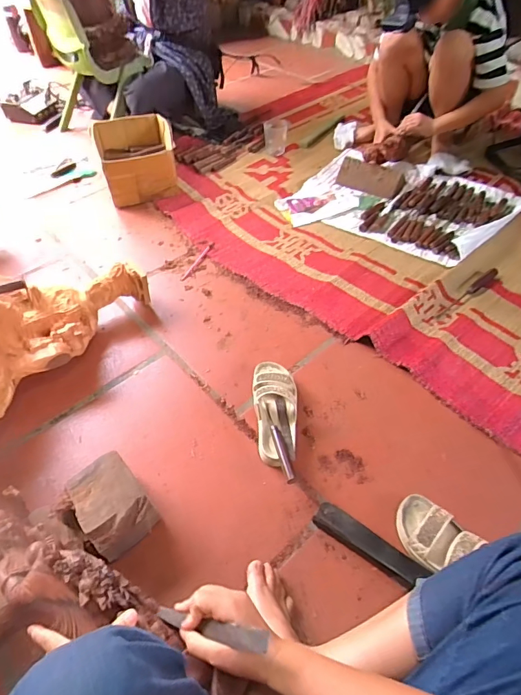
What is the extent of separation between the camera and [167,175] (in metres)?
1.329

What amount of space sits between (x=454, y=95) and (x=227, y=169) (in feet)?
2.478

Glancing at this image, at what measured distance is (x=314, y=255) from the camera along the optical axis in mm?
1196

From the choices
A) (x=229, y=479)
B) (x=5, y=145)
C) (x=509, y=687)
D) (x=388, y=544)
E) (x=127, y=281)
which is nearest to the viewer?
(x=509, y=687)

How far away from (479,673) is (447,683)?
37 millimetres

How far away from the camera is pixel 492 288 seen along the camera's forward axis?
107.9 cm

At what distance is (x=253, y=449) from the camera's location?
815mm

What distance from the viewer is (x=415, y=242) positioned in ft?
3.857

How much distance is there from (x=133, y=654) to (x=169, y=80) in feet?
5.627

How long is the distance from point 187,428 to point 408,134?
1.229m

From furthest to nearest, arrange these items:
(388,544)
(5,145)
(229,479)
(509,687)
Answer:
1. (5,145)
2. (229,479)
3. (388,544)
4. (509,687)

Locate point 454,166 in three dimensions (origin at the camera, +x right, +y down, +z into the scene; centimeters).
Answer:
(64.9, -60.6, 140.1)

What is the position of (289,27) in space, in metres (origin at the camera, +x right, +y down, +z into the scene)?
(0.161, -1.792, 2.343)

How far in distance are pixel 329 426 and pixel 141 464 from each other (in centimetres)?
37.6

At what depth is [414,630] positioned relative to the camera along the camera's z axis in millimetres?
478

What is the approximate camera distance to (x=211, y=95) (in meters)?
1.657

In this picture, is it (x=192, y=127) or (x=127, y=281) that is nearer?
(x=127, y=281)

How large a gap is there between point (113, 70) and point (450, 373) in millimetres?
1504

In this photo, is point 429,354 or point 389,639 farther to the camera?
point 429,354

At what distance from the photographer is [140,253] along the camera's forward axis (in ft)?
4.020

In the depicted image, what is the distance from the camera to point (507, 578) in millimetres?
455

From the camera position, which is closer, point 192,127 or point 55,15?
point 55,15

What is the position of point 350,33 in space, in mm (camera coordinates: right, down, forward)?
(461, -1600, 2136)
